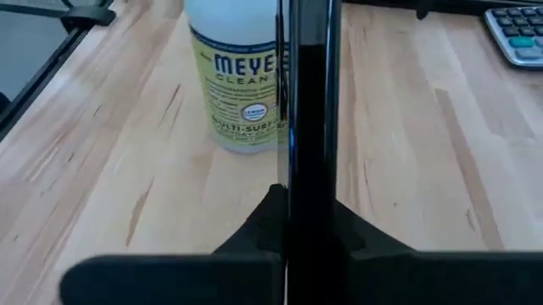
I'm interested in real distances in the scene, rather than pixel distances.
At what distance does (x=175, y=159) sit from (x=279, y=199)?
0.166m

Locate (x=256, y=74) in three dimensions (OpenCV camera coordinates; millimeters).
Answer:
(-8, -48, 170)

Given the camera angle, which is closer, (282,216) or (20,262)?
(282,216)

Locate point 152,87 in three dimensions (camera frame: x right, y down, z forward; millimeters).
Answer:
(-120, -66, 278)

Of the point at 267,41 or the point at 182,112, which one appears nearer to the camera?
the point at 267,41

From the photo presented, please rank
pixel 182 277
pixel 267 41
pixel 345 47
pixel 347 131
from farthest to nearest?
pixel 345 47 > pixel 347 131 > pixel 267 41 > pixel 182 277

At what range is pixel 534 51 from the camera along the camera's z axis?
31.3 centimetres

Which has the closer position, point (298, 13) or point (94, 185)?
point (298, 13)

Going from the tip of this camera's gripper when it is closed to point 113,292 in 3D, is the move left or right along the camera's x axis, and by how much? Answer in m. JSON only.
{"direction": "left", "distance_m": 0.030}

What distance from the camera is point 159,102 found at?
0.878 feet

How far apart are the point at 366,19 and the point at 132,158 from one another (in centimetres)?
33.3

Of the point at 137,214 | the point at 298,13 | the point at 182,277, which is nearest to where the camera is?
the point at 182,277

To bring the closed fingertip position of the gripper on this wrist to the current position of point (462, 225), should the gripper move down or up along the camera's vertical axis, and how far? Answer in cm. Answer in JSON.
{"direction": "down", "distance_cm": 3.8}

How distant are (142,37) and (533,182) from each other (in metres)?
0.421

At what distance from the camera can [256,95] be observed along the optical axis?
0.184 metres

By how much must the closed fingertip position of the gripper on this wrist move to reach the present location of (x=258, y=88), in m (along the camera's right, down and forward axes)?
(-0.018, -0.060, 0.070)

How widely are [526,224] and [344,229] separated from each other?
237 mm

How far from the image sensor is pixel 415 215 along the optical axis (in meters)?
0.215

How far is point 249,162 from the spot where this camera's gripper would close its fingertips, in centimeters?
12.9

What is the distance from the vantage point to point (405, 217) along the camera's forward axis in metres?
0.213

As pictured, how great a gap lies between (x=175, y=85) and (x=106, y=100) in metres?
0.066

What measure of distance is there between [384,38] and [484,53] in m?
0.122

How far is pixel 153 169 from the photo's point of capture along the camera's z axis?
0.227m

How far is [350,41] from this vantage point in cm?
33.5

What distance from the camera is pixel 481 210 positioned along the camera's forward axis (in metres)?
0.219

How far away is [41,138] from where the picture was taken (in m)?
0.239

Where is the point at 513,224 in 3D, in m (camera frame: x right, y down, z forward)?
(0.192, 0.056, 0.214)
